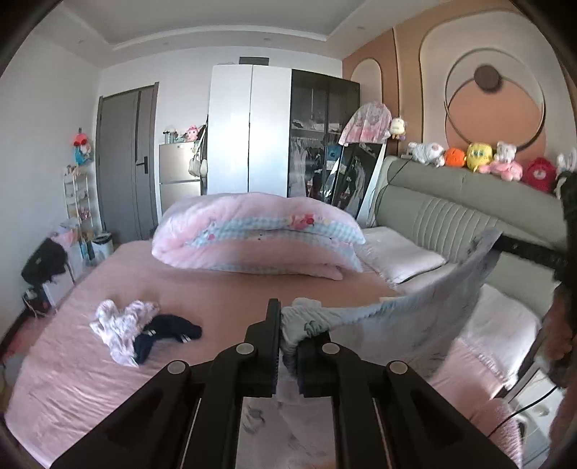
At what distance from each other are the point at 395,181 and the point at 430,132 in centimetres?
51.9

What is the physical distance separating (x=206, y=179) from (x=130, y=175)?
1215mm

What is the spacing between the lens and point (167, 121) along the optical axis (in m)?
2.00

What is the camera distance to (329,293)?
92.5cm

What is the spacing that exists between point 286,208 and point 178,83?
7.501ft

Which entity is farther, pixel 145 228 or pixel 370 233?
pixel 145 228

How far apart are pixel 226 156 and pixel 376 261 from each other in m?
1.66

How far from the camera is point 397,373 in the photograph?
2.50 inches

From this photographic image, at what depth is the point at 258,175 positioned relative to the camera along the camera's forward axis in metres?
2.12

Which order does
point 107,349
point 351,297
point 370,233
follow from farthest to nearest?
point 370,233 → point 351,297 → point 107,349

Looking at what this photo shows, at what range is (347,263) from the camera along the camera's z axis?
1.04 meters

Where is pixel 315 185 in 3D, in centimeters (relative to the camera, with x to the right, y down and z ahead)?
(33.4, -66.0, 234.7)

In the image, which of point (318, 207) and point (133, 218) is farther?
point (133, 218)

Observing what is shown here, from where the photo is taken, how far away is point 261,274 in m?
1.04

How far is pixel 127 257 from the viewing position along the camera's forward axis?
1118 millimetres

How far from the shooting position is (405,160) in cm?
150.2

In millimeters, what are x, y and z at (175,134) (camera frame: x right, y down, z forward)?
(-1223, -1251, 2057)
